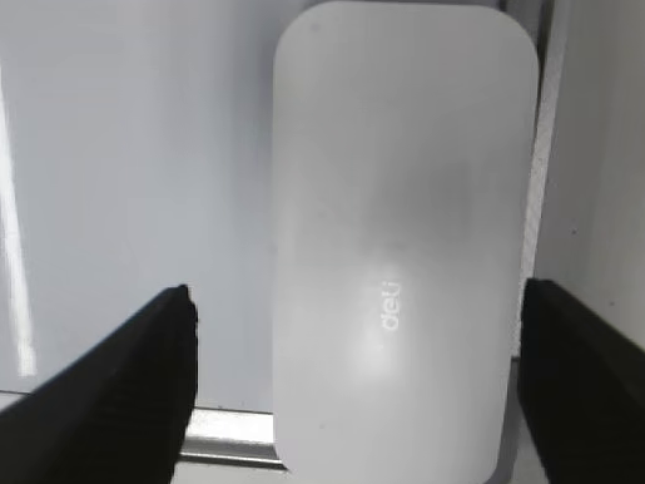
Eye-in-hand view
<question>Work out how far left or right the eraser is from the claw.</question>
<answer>Right by 10 millimetres.</answer>
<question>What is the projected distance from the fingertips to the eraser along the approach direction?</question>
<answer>Roughly 32 millimetres.</answer>
